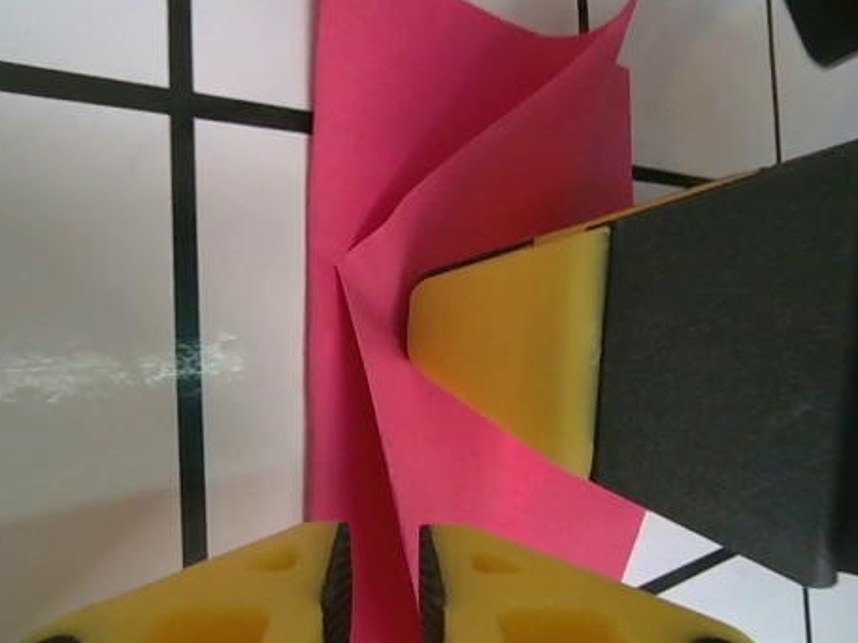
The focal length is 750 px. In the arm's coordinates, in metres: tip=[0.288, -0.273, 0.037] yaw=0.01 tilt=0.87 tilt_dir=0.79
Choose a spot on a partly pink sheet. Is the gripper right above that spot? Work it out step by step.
Partly pink sheet: at (474, 134)
Where the gripper would land: (269, 521)
Error right in the picture ≈ 0.044 m
Error up in the picture ≈ 0.070 m
Picture right, in the arm's axes = (cos(yaw), sin(yaw)) = (cos(0.01), sin(0.01)) = (1.000, 0.010)
Picture up, in the arm's axes = (-sin(yaw), cos(yaw)) = (-0.010, 1.000)
Move = error right · picture right + error up · picture up = 0.044 · (1.000, 0.010) + 0.070 · (-0.010, 1.000) = (0.043, 0.070) m
New position = tip + move = (0.288, -0.273) + (0.043, 0.070) = (0.331, -0.203) m
Length of the move = √(0.043² + 0.070²) = 0.082 m
Lined up (within 0.02 m)? 0.082 ≥ 0.02, so no
